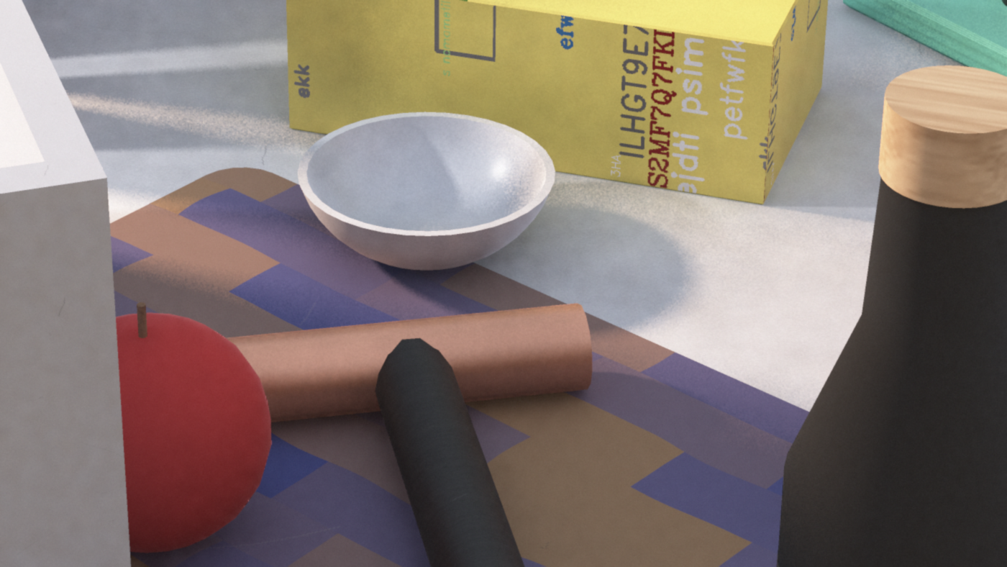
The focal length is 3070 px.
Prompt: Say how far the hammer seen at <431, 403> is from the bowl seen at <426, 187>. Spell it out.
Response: Seventeen centimetres.

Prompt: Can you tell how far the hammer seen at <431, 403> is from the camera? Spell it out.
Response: Ninety centimetres.

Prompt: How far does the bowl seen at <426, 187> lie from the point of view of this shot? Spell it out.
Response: One hundred five centimetres.

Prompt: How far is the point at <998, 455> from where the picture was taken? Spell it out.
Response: Sixty-four centimetres.

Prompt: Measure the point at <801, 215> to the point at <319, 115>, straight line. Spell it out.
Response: Eighteen centimetres.

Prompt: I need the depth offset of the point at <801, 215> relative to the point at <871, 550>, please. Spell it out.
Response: Forty-one centimetres.

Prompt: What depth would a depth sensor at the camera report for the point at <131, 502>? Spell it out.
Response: Eighty-four centimetres.

